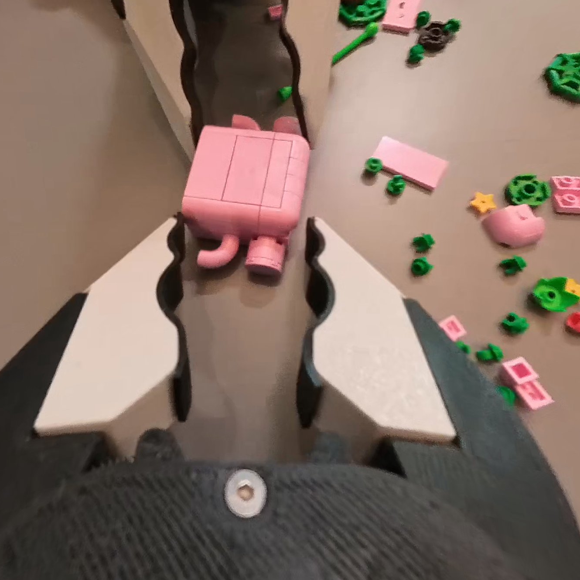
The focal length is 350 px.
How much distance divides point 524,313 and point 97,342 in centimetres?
15.9

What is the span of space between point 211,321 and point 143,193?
2.98 inches

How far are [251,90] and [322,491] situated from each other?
19.1 cm

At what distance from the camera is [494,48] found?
18.8cm

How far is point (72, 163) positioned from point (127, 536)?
0.188 m

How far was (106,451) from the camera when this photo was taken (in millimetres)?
62

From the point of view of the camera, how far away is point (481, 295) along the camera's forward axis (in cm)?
15.9

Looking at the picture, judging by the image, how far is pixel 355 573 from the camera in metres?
0.048

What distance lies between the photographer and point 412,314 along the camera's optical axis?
92 mm

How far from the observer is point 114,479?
5.2cm

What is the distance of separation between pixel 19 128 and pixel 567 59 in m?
0.294

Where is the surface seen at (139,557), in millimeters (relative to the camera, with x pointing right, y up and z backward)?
(-19, -33, -46)

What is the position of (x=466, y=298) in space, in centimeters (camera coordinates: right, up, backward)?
(7.2, -0.2, -15.9)

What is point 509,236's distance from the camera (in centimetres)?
15.9

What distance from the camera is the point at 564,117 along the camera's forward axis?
7.02 inches

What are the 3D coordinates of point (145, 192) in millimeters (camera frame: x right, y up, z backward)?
(-76, 51, -168)

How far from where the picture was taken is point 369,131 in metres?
0.177

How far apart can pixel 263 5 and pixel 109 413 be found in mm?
240
